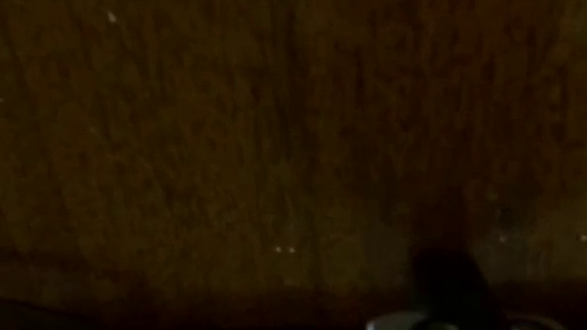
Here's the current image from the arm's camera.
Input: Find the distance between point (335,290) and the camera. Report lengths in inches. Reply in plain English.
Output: Point (335,290) sits 6.9 inches from the camera.
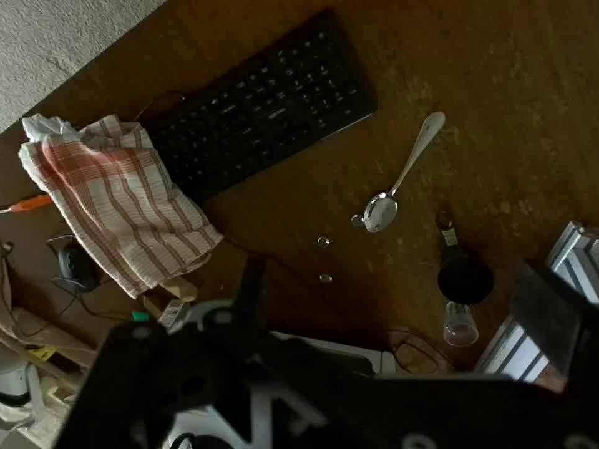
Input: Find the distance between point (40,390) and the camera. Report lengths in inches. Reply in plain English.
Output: Point (40,390) sits 42.2 inches from the camera.
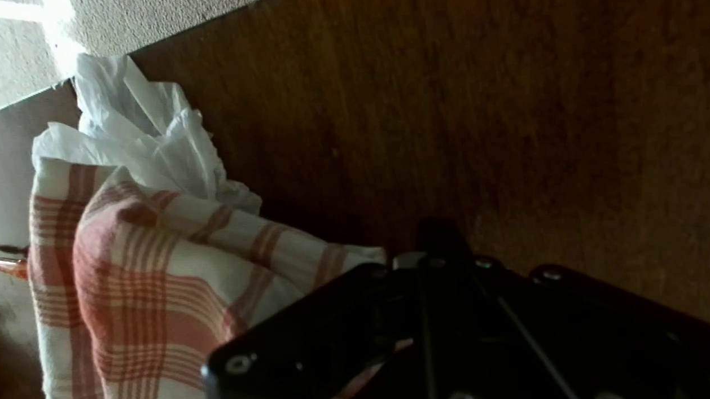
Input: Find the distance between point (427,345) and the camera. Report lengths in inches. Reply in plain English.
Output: Point (427,345) sits 3.3 inches from the camera.
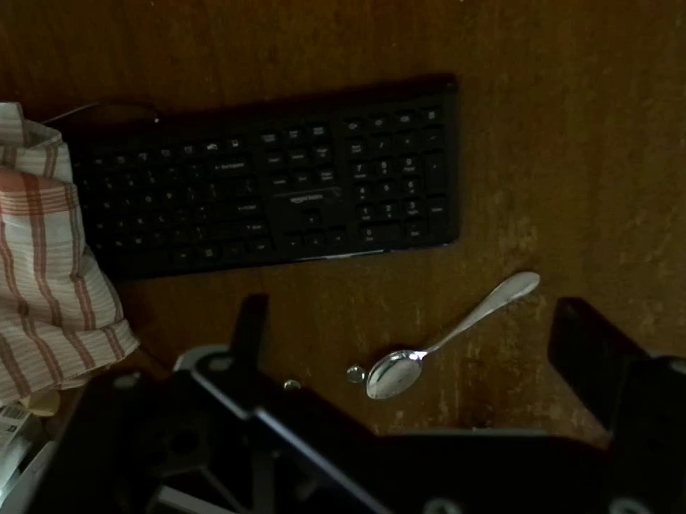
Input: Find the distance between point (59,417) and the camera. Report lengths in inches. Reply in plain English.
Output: Point (59,417) sits 22.6 inches from the camera.
